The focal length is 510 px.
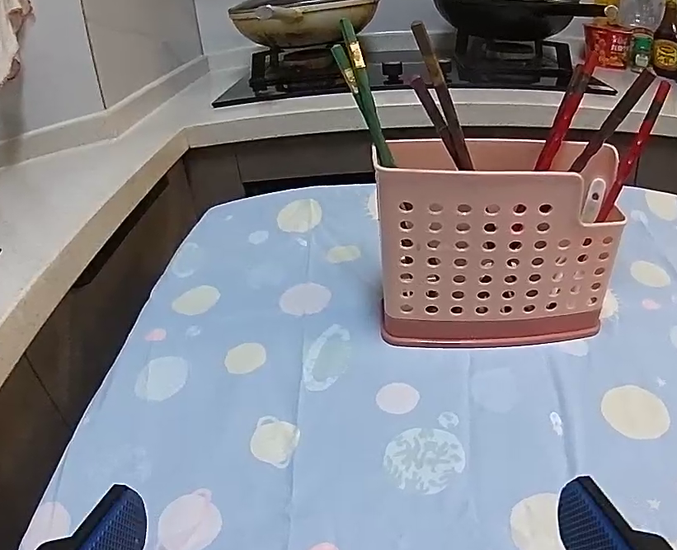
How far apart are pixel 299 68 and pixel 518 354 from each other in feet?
2.752

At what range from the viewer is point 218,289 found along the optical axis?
1.568 ft

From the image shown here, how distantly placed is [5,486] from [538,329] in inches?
18.95

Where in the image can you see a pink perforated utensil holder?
[500, 249]

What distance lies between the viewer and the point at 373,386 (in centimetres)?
35.6

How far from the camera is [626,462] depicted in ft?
0.900

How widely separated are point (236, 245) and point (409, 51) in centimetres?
86.1

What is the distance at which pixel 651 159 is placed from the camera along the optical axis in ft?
2.557

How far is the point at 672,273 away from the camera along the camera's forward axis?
0.440 meters

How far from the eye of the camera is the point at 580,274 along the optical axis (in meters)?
0.353

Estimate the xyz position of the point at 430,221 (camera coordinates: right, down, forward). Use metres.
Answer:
(0.061, -0.036, 0.331)

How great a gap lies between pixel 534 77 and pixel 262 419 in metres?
0.864

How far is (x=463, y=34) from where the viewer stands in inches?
40.93

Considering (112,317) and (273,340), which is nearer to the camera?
(273,340)

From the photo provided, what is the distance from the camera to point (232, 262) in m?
0.518

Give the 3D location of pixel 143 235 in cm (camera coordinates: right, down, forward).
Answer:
(-27.1, -6.0, 67.0)

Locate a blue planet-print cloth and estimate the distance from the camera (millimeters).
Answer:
[429,542], 251 millimeters

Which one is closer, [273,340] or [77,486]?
[77,486]

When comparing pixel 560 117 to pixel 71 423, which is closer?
pixel 560 117
